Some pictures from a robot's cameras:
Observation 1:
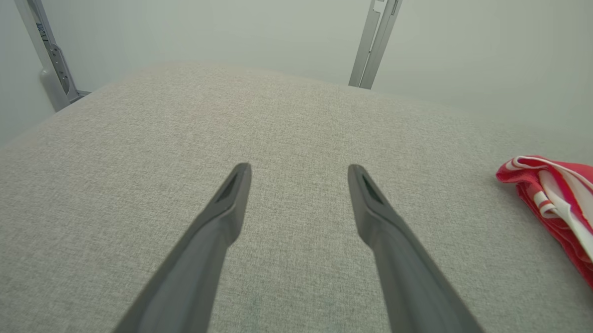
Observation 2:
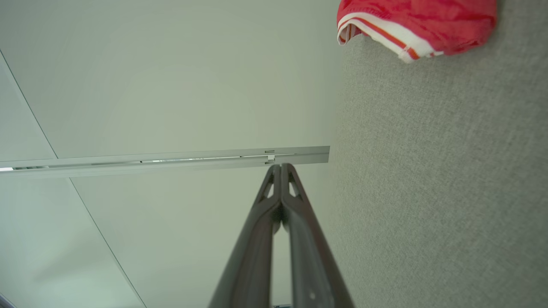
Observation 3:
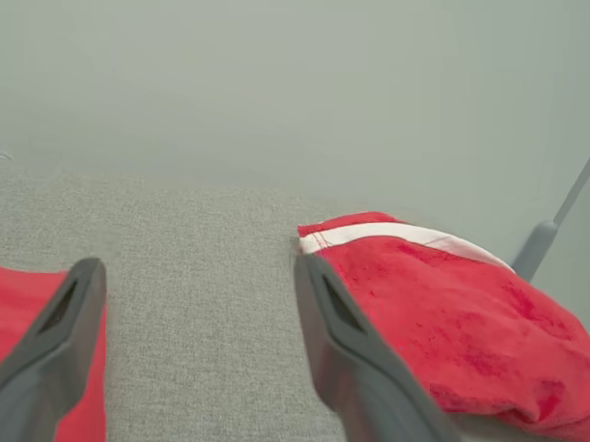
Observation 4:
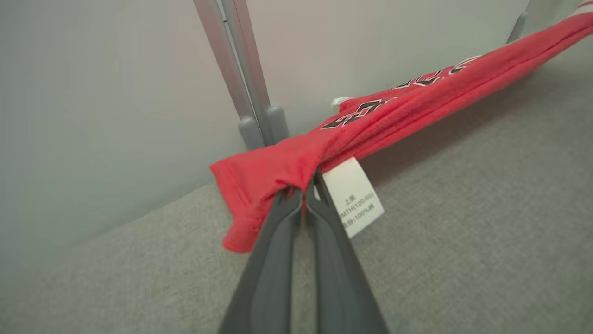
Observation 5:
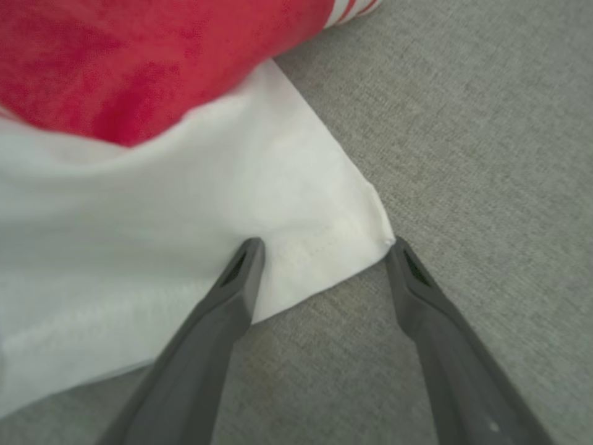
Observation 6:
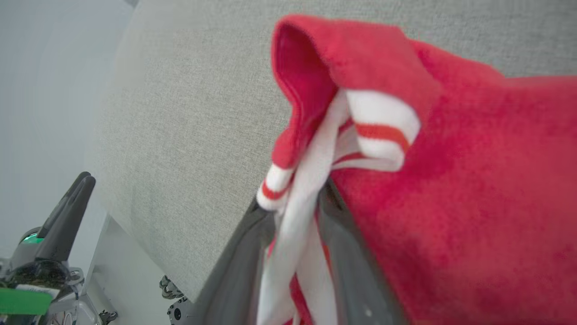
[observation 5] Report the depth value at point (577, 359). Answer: 9.5 centimeters
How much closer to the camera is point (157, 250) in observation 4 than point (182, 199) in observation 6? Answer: 5.5 centimeters
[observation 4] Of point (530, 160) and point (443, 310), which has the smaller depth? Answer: point (443, 310)
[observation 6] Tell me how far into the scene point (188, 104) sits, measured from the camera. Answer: 24.4 centimeters
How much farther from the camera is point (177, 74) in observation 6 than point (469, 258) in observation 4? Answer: 13.4 centimeters
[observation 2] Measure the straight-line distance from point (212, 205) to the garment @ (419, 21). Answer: 82.3 centimeters
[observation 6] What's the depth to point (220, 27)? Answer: 24.4 centimeters
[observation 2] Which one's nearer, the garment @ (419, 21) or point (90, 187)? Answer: the garment @ (419, 21)
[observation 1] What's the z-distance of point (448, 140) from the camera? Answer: 32.1 centimeters
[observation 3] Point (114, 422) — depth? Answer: 21.8 centimeters
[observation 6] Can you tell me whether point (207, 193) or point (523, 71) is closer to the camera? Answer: point (523, 71)
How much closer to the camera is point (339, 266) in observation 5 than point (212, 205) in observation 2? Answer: 72.8 centimeters
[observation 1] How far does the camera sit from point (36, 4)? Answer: 65.3 centimeters
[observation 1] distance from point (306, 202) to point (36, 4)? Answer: 106.0 centimeters
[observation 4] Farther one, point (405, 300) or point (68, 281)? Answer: point (68, 281)
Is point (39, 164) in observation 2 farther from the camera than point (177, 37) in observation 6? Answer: yes
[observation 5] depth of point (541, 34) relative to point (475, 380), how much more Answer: 6.4 centimeters
